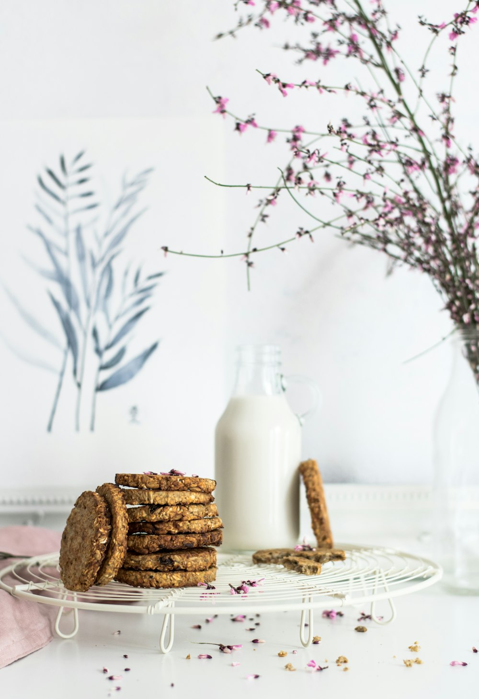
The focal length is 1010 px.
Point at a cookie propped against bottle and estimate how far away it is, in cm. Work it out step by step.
Location: (316, 503)
Endpoints: (307, 459), (326, 548)
Apparent span = √((326 − 307)² + (548 − 459)²) = 91 px
Physical span ≈ 8.0 cm
Depth = focal length × physical span ÷ apparent span = 1010 × 8.0 ÷ 91 = 88.8 cm
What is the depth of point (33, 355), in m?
1.065
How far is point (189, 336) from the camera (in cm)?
106.8
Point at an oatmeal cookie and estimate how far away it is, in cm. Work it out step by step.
Location: (115, 532)
Endpoints: (109, 581), (116, 485)
Apparent span = √((116 − 109)² + (581 − 485)²) = 96 px
Physical span ≈ 7.0 cm
Depth = focal length × physical span ÷ apparent span = 1010 × 7.0 ÷ 96 = 73.6 cm
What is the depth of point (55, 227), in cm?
107.6
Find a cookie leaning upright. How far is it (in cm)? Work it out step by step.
Location: (85, 541)
Endpoints: (74, 590), (94, 493)
Apparent span = √((94 − 74)² + (590 − 493)²) = 99 px
Physical span ≈ 7.3 cm
Depth = focal length × physical span ÷ apparent span = 1010 × 7.3 ÷ 99 = 74.5 cm
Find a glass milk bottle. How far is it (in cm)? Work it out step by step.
Location: (258, 455)
Endpoints: (257, 549), (260, 346)
Apparent span = √((260 − 257)² + (549 − 346)²) = 203 px
Physical span ≈ 18.2 cm
Depth = focal length × physical span ÷ apparent span = 1010 × 18.2 ÷ 203 = 90.6 cm
